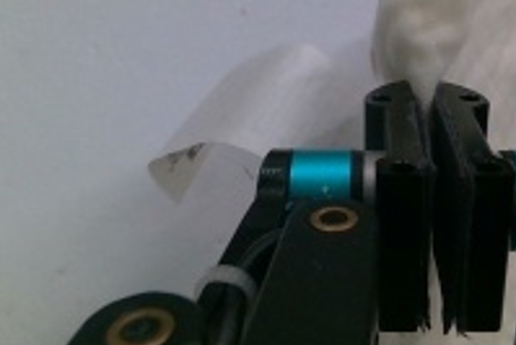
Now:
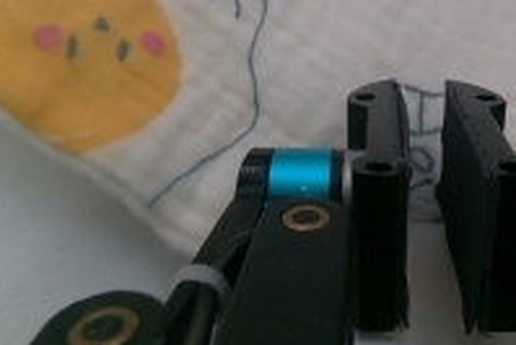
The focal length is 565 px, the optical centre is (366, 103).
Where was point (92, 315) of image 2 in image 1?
on the gripper
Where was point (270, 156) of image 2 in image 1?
on the gripper
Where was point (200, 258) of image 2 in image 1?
on the gripper
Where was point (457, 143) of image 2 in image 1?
on the gripper
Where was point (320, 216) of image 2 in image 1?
on the gripper
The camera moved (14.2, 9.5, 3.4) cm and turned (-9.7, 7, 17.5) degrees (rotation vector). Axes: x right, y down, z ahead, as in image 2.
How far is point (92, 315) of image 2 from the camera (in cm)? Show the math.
Match in image 1: it moves with the camera, so can't triangulate
Estimated depth ≈ 5.7 cm
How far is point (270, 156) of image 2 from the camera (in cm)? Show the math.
Match in image 1: it moves with the camera, so can't triangulate
Estimated depth ≈ 8.4 cm
